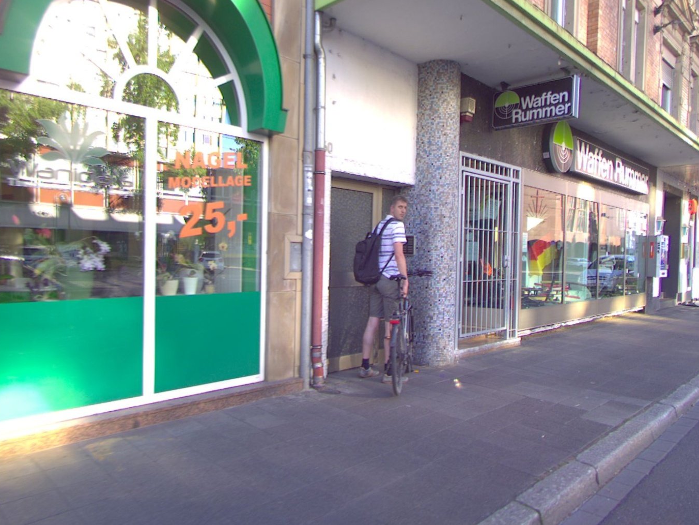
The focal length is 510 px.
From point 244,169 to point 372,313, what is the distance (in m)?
2.02

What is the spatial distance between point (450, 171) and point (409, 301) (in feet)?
5.56

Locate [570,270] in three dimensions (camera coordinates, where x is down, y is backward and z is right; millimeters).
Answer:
(167, -11428, 4738)

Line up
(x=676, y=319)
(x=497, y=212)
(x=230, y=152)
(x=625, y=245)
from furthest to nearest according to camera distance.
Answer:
(x=625, y=245) → (x=676, y=319) → (x=497, y=212) → (x=230, y=152)

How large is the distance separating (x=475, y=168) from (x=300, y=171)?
3031 millimetres

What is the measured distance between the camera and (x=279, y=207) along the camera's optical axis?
4875 millimetres

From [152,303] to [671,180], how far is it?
1479 centimetres

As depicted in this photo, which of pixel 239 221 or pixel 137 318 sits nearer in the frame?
pixel 137 318

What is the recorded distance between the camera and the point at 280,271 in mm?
4928

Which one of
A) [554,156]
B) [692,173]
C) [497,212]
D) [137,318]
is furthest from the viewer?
[692,173]

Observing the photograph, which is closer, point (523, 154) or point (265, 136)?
point (265, 136)

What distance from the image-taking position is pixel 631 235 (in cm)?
1229

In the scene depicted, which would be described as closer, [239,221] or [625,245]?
[239,221]

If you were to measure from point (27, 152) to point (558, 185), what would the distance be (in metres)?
9.27

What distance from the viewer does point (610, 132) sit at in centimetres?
1039

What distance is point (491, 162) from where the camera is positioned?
7.59 m

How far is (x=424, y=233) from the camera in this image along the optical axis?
21.4ft

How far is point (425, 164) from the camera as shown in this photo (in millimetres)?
6505

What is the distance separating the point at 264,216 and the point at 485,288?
5175 mm

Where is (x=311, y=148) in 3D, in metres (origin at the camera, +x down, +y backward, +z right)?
(-1.10, -5.13, -0.39)

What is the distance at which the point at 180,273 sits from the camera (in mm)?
4630

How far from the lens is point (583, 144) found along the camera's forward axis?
31.2 ft

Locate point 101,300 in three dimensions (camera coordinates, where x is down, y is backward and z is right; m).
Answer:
(0.27, -3.72, -1.86)
